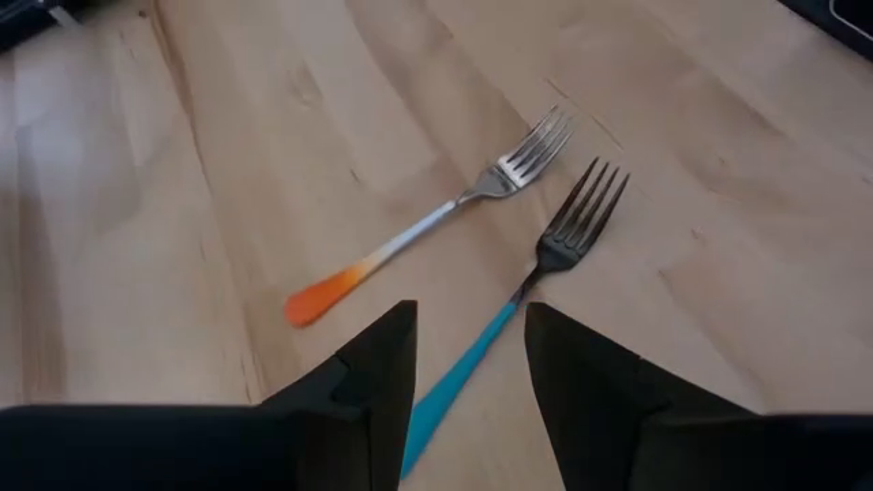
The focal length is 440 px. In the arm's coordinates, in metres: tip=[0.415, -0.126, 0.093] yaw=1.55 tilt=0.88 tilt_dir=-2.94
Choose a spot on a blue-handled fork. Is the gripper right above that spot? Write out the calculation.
Blue-handled fork: pixel (480, 348)
Spot straight below the gripper: (519, 395)
Gap right in the picture ≈ -0.015 m
Gap up in the picture ≈ 0.020 m
Picture right, in the arm's axes = (cos(yaw), sin(yaw)) = (cos(1.55), sin(1.55)) = (0.021, 1.000)
Picture up, in the arm's axes = (-sin(yaw), cos(yaw)) = (-1.000, 0.021)
Move = gap right × picture right + gap up × picture up = -0.015 × (0.021, 1.000) + 0.020 × (-1.000, 0.021) = (-0.020, -0.015) m
New position = tip + move = (0.415, -0.126) + (-0.020, -0.015) = (0.395, -0.141) m
Distance to move = √((-0.020)² + (-0.015)²) = 0.025 m
Lined up (within 0.02 m)? 0.025 ≥ 0.02, so no
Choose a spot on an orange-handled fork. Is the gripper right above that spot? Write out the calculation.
Orange-handled fork: pixel (398, 244)
Spot straight below the gripper: (519, 395)
Gap right in the picture ≈ -0.055 m
Gap up in the picture ≈ 0.075 m
Picture right, in the arm's axes = (cos(yaw), sin(yaw)) = (cos(1.55), sin(1.55)) = (0.021, 1.000)
Picture up, in the arm's axes = (-sin(yaw), cos(yaw)) = (-1.000, 0.021)
Move = gap right × picture right + gap up × picture up = -0.055 × (0.021, 1.000) + 0.075 × (-1.000, 0.021) = (-0.076, -0.053) m
New position = tip + move = (0.415, -0.126) + (-0.076, -0.053) = (0.339, -0.179) m
Distance to move = √((-0.076)² + (-0.053)²) = 0.093 m
Lined up (within 0.02 m)? 0.093 ≥ 0.02, so no
